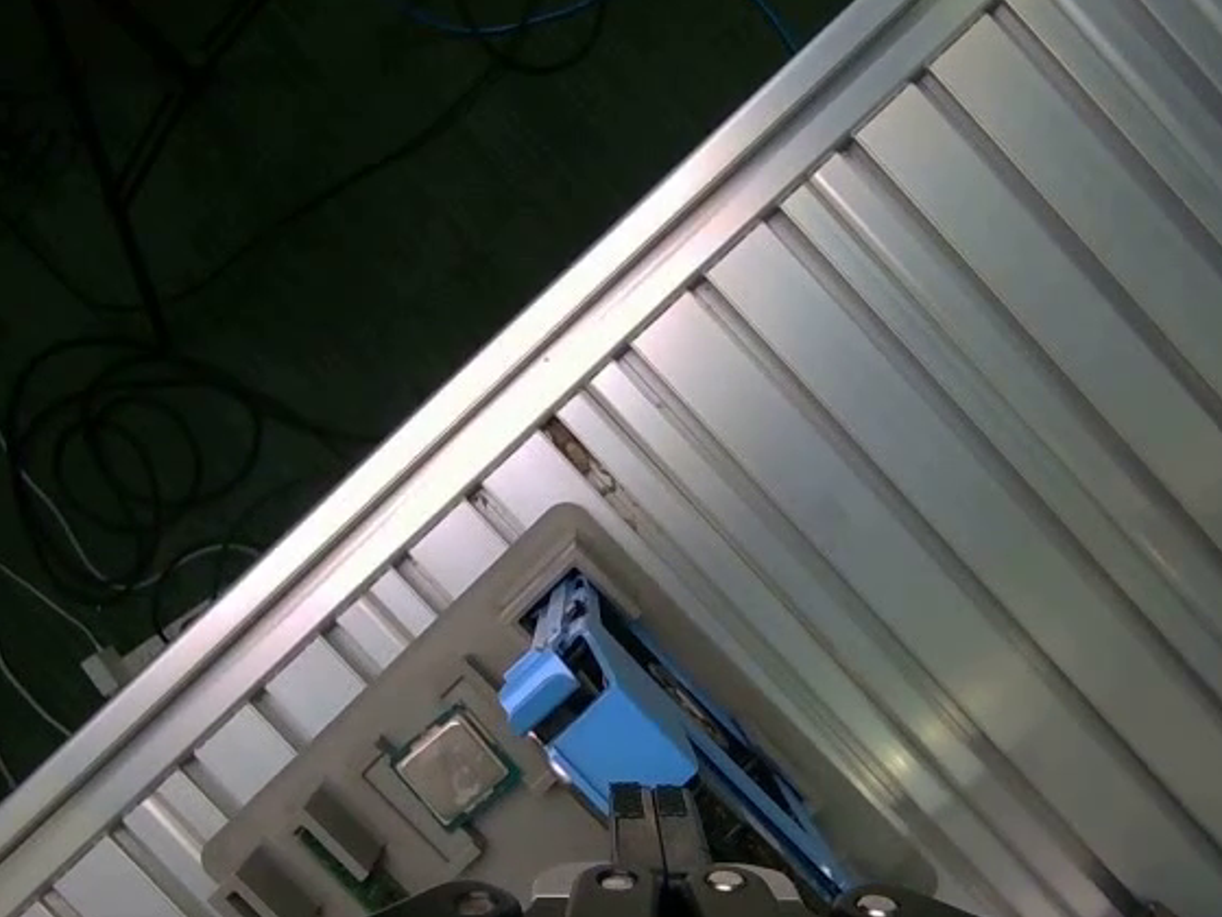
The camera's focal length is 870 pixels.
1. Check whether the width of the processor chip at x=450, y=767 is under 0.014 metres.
no
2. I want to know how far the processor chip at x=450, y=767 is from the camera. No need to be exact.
approx. 33 centimetres
